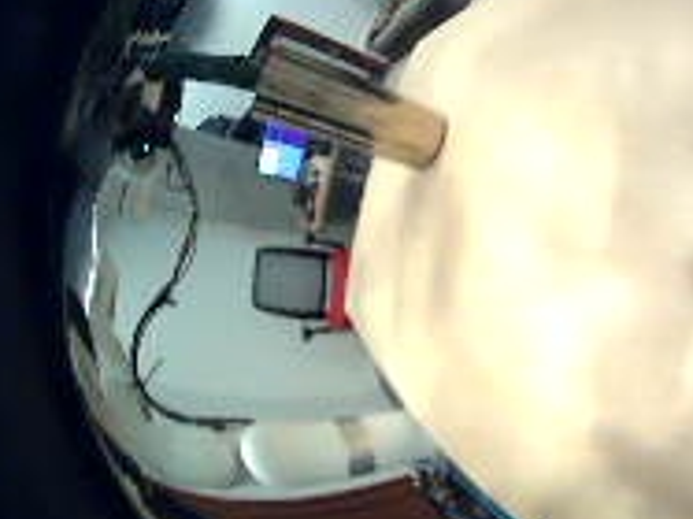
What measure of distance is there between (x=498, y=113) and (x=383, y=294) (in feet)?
1.270

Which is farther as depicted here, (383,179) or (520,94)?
(383,179)

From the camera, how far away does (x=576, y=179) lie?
0.549 feet

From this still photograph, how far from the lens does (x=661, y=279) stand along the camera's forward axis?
0.310 feet

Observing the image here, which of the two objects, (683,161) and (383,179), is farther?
(383,179)

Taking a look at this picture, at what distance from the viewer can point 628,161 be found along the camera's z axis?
0.389ft

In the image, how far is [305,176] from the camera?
227.3cm

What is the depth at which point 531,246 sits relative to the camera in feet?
0.701

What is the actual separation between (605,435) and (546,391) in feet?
0.213

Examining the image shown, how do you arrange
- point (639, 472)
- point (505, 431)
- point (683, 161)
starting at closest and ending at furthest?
point (683, 161)
point (639, 472)
point (505, 431)

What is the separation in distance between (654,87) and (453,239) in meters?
0.284

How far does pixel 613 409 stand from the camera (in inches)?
4.93

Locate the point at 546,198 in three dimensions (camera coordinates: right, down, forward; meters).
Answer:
(0.167, -0.054, 0.199)

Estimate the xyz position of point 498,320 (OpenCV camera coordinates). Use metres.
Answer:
(0.141, 0.065, 0.253)

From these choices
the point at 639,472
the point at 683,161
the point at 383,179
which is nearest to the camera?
the point at 683,161

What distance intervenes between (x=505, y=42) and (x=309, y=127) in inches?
11.90

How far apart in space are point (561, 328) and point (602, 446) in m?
0.106

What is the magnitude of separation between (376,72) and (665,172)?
14.766 feet

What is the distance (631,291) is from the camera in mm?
116

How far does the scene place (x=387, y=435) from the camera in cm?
43.7

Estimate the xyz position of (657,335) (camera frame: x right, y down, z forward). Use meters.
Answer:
(0.178, 0.061, 0.096)

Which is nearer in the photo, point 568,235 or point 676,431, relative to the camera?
point 676,431

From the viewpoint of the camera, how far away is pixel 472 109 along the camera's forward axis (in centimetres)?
34.1
